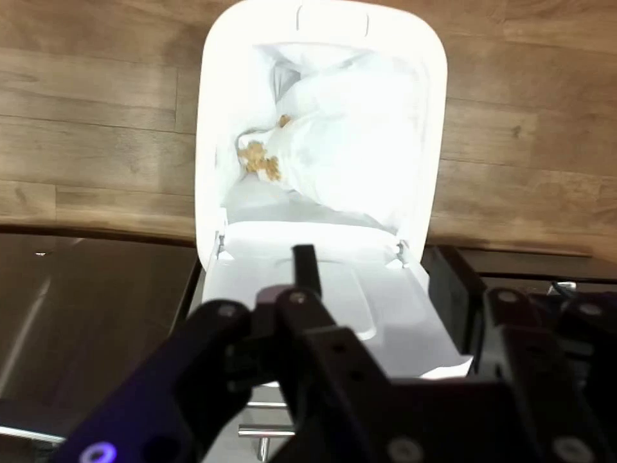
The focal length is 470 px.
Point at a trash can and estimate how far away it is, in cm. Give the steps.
Pixel: (209, 142)
Opposite edges: (194, 200), (436, 181)
Apparent size = √((436 - 194)² + (200 - 181)²) = 243 px
Real size ≈ 32.7 cm
Distance = focal length × real size / apparent size = 470 × 32.7 / 243 = 63.2 cm
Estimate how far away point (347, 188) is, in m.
0.739
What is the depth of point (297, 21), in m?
0.571
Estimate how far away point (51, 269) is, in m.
0.922
